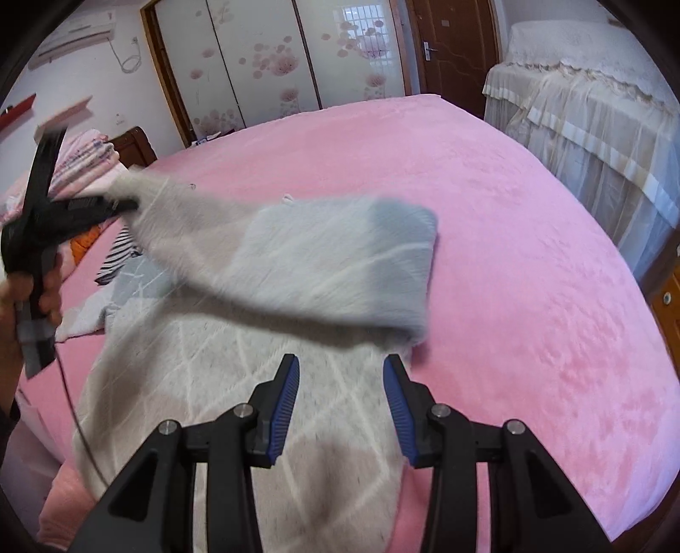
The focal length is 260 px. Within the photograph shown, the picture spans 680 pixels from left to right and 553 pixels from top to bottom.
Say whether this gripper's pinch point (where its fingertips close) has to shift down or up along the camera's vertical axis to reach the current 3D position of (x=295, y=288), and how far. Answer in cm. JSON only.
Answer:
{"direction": "up", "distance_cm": 4.0}

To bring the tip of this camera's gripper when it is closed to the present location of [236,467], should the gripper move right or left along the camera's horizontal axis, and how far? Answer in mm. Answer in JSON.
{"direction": "left", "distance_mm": 28}

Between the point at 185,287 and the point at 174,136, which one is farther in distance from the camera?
the point at 174,136

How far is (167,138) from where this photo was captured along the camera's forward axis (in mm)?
1689

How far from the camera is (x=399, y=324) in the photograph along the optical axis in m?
0.188

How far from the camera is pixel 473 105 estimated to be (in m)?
1.953

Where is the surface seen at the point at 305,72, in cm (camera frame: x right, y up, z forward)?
(-28.7, 174.1, 149.7)

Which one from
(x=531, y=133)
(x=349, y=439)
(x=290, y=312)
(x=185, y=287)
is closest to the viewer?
(x=349, y=439)

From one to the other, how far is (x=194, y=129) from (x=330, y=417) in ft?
9.201

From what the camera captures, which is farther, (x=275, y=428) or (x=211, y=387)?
(x=211, y=387)

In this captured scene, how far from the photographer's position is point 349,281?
0.205 metres

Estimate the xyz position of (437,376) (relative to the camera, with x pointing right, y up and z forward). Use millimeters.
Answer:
(75, -66, 188)

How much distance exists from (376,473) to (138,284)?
1.495 feet

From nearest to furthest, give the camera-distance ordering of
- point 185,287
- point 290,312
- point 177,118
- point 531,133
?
point 290,312, point 185,287, point 531,133, point 177,118

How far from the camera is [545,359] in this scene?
16.5 cm

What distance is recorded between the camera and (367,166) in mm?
460

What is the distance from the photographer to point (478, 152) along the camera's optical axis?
0.440 metres

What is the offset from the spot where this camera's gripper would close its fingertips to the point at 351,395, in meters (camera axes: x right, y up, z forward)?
(0.006, -0.042, 0.059)

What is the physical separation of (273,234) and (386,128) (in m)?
0.604

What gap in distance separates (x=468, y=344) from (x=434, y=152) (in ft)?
1.423

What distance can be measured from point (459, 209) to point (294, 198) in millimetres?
269

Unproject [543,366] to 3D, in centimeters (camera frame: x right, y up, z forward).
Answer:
(16.8, -6.2, 16.2)

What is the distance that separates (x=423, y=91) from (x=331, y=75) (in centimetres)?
103.9

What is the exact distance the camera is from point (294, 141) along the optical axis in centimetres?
74.1

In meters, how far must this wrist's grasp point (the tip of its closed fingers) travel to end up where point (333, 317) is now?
0.067

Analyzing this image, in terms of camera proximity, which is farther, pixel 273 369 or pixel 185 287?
pixel 185 287

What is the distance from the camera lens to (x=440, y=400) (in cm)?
17.5
